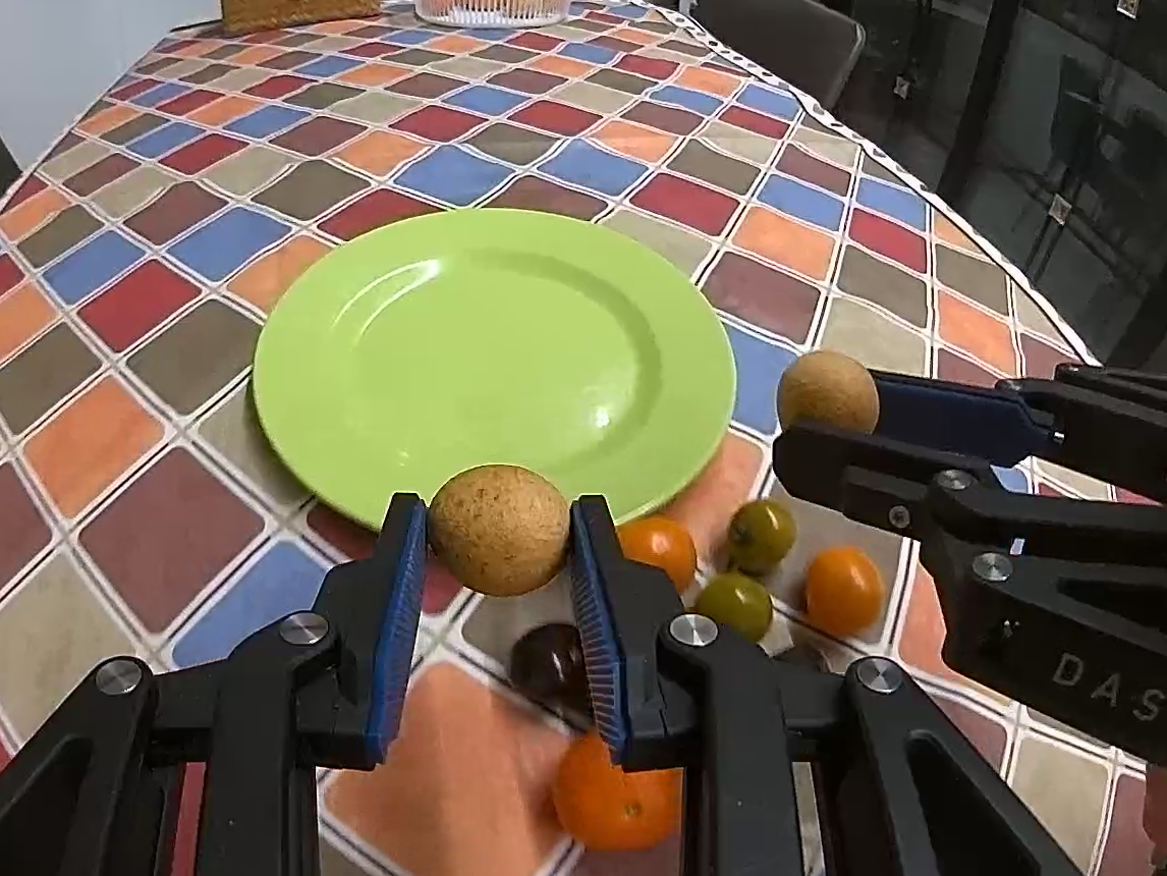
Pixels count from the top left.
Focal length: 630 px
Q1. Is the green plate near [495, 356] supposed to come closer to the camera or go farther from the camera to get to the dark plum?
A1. closer

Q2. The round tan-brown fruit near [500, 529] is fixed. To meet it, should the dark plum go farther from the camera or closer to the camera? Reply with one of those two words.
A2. closer

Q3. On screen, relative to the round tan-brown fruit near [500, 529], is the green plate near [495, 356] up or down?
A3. up

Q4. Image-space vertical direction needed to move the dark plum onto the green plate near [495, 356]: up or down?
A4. up

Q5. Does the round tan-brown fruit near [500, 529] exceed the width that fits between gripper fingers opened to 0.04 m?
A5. no

